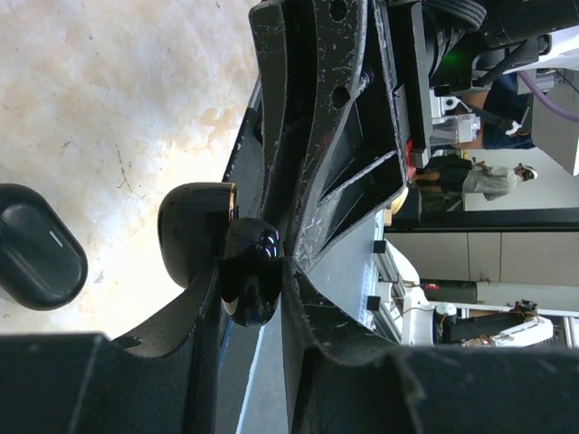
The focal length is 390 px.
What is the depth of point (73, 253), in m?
0.19
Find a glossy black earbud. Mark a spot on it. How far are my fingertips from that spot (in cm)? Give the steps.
Where the fingertips would meet: at (253, 268), depth ≈ 14.9 cm
Glossy black earbud: at (251, 264), depth ≈ 12.7 cm
Ahead = object depth - fingertip depth = 12.7 - 14.9 = -2.2 cm
Right of the fingertips ≈ -0.1 cm
Down from the fingertips ≈ -0.4 cm
Distance = √(ahead² + right² + down²) = √((-2.2)² + (-0.1)² + (-0.4)²) = 2.2 cm
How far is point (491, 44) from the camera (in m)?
0.21
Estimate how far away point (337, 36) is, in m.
0.16
